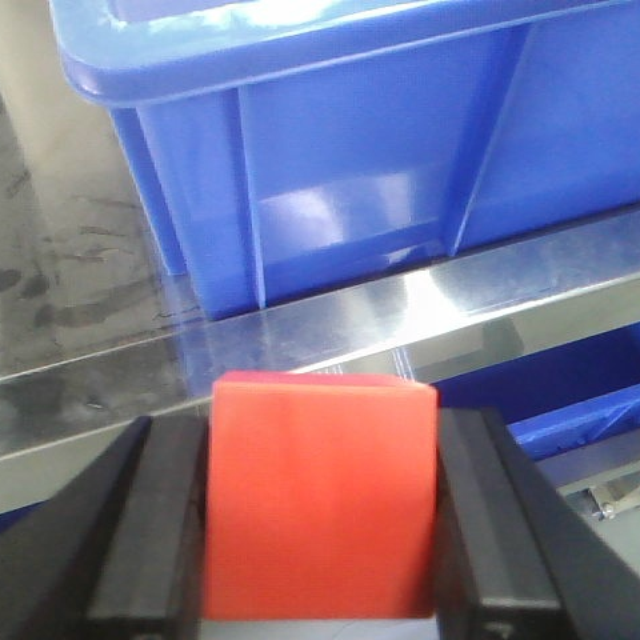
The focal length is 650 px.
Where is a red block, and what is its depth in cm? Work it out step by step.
Pixel: (322, 474)
Endpoints: (208, 495), (435, 501)
Span in pixels = sqrt((435 - 208)^2 + (501 - 495)^2) = 227 px
Real span: about 3.3 cm
Distance = focal length * real span / span in pixels = 650 * 3.3 / 227 = 9.4 cm
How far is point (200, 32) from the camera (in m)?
0.185
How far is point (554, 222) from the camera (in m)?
0.339
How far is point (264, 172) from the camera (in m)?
0.245
